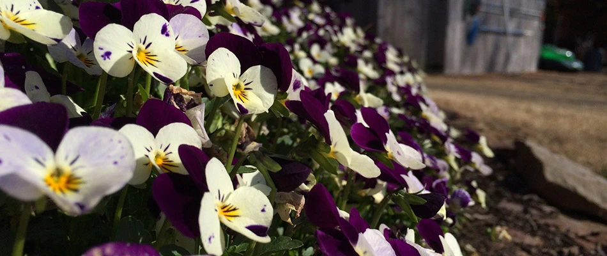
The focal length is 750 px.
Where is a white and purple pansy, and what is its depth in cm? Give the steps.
Location: (140, 49)
Edges: (94, 42), (185, 61)
Size in pixels = √((185 − 94)² + (61 − 42)²) = 93 px
Actual size ≈ 3.5 cm
Depth = focal length × actual size / size in pixels = 750 × 3.5 / 93 = 28.2 cm
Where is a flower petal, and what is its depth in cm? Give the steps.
Location: (92, 166)
Edges: (62, 208), (117, 131)
Size in pixels = √((117 − 62)² + (208 − 131)²) = 95 px
Actual size ≈ 2.8 cm
Depth = focal length × actual size / size in pixels = 750 × 2.8 / 95 = 22.1 cm
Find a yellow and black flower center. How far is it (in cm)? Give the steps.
Location: (62, 181)
Edges: (44, 178), (81, 184)
Size in pixels = √((81 − 44)² + (184 − 178)²) = 37 px
Actual size ≈ 1.1 cm
Depth = focal length × actual size / size in pixels = 750 × 1.1 / 37 = 22.3 cm
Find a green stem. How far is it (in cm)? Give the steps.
Location: (234, 143)
Edges: (227, 169), (241, 115)
Size in pixels = √((241 − 227)² + (169 − 115)²) = 56 px
Actual size ≈ 2.3 cm
Depth = focal length × actual size / size in pixels = 750 × 2.3 / 56 = 30.8 cm
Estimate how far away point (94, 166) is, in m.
0.221
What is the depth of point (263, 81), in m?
0.306
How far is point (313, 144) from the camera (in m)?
0.317
